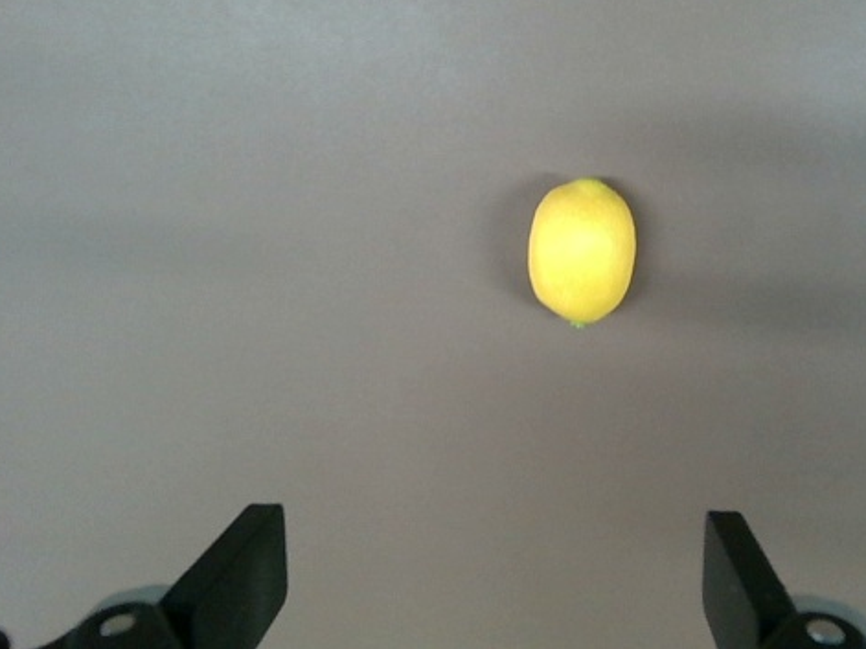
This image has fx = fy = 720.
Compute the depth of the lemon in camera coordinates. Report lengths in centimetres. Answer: The camera is 39.8 centimetres from the lemon.
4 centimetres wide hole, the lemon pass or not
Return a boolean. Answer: False
